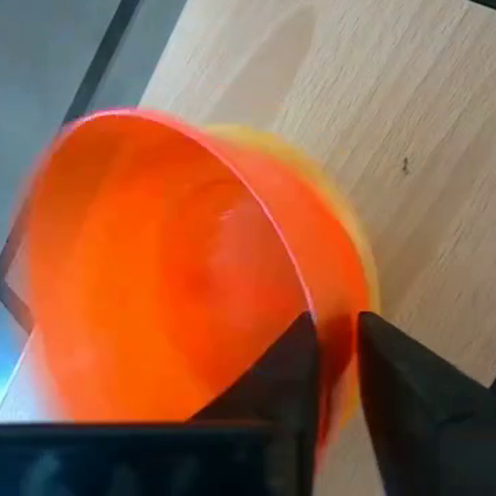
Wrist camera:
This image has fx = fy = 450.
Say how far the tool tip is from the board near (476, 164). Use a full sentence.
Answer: Right now, the board near (476, 164) is 8.7 cm from the gripper tips.
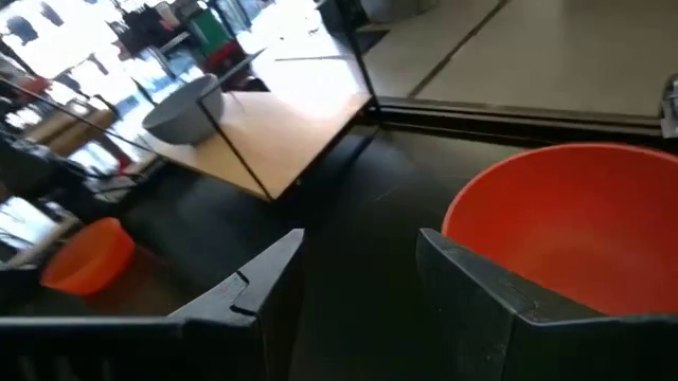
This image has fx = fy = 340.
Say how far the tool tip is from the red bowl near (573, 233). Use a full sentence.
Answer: Right now, the red bowl near (573, 233) is 19.8 cm from the gripper tips.
